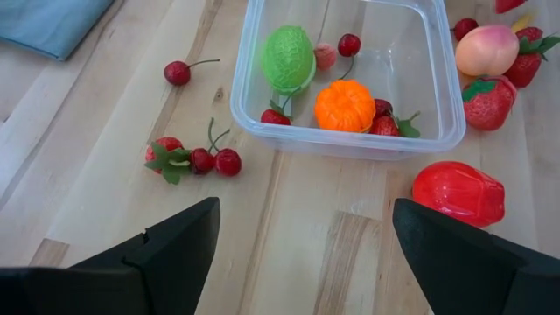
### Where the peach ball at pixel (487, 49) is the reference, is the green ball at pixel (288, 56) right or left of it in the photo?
Left.

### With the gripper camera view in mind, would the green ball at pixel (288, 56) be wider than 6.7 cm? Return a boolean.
False

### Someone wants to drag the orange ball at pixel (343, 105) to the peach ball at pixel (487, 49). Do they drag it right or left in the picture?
Right.

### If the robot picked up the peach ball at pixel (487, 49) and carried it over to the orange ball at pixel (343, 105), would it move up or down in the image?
Down.

